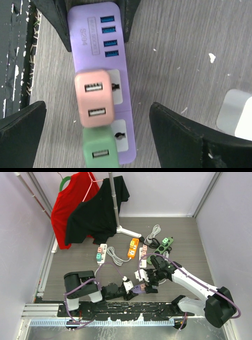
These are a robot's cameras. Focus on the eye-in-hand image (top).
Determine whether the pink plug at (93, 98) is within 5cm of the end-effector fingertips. Yep
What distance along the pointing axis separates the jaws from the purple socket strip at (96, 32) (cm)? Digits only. 6.1
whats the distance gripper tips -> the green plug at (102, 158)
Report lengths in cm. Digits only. 4.0
